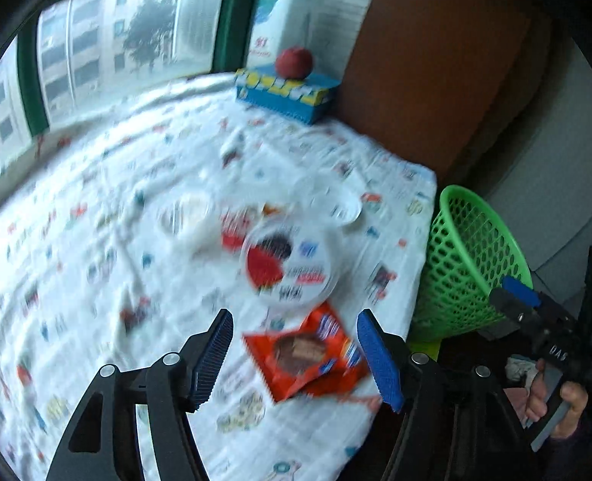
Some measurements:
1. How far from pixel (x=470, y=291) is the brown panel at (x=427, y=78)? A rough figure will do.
~39 centimetres
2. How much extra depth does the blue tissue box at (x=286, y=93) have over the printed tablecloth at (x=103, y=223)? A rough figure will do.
~20 centimetres
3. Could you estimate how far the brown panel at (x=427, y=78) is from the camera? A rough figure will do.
~32 centimetres
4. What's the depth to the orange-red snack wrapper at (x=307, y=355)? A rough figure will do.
~17 centimetres
